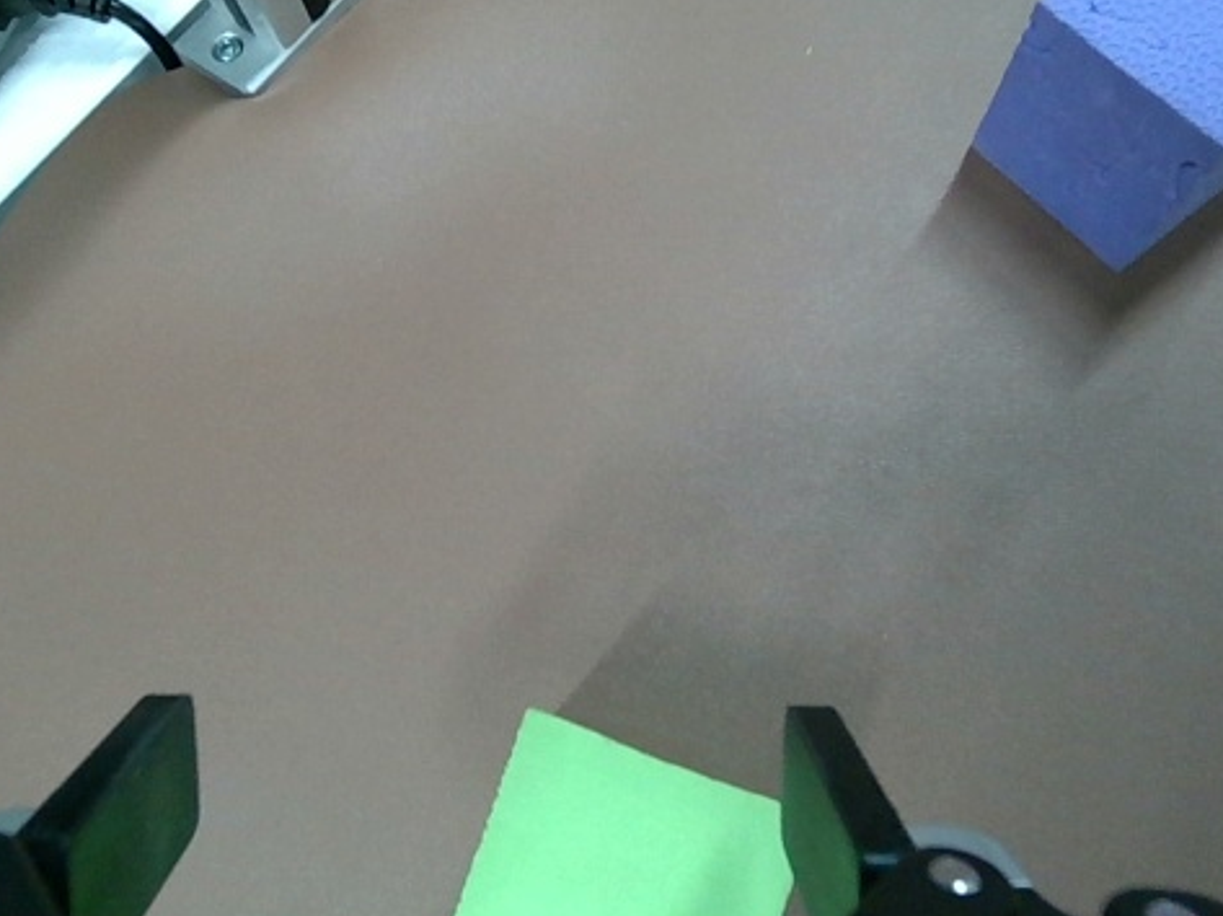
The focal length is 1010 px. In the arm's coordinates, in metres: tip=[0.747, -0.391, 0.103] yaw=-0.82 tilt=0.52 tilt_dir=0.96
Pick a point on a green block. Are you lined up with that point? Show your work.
Green block: pixel (624, 870)
Going straight down, the gripper lands at: (530, 767)
Offset right in the image: about 0.018 m
Offset up in the image: about -0.018 m
Image right, in the arm's axes = (cos(yaw), sin(yaw)) = (cos(-0.82), sin(-0.82)) = (0.682, -0.731)
Image up, in the arm's axes = (-sin(yaw), cos(yaw)) = (0.731, 0.682)
Move = offset right * image right + offset up * image up = 0.018 * (0.682, -0.731) + (-0.018) * (0.731, 0.682) = (-0.001, -0.025) m
Goal = tip + move = (0.747, -0.391) + (-0.001, -0.025) = (0.746, -0.416) m
Length of the move = sqrt((-0.001)^2 + (-0.025)^2) = 0.025 m
Lined up (within 0.02 m)? 0.025 >= 0.02, so no
